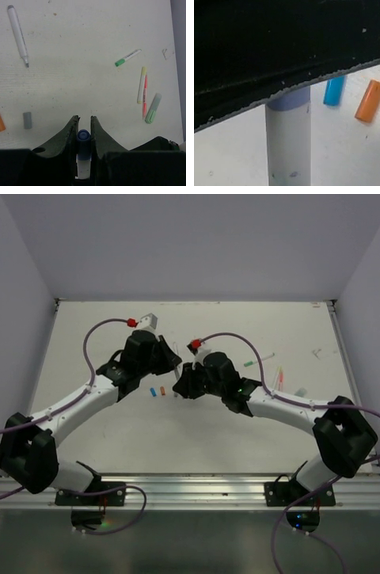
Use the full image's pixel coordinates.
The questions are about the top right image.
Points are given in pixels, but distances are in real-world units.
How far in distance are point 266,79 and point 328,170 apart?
0.214m

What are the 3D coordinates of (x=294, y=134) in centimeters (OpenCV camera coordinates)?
(0.2, 1.1, 9.9)

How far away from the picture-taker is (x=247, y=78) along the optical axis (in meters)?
0.077

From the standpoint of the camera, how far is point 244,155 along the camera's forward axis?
1.053 ft

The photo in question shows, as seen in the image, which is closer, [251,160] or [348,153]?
[348,153]

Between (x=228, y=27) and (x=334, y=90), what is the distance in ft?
0.728

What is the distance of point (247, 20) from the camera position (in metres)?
0.074

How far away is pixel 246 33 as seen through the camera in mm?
75

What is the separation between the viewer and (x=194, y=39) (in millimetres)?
72

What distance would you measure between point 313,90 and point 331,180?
0.247 feet

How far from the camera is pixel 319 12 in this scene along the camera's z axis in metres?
0.078

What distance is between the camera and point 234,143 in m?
0.330

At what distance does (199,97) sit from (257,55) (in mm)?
14

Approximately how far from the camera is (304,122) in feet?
0.325

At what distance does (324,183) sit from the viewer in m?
0.278

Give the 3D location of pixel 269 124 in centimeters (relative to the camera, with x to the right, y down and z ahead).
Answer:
(-0.5, 0.8, 10.0)

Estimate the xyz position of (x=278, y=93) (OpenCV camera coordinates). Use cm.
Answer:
(-0.2, 0.0, 7.9)

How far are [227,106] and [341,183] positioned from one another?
0.702 feet
